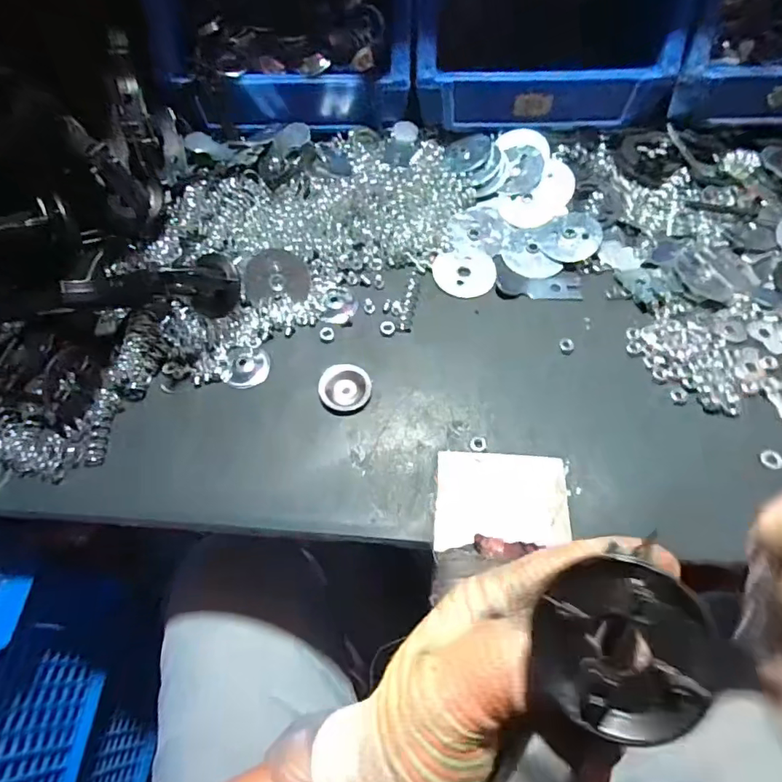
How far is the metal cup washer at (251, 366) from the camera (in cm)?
35.3
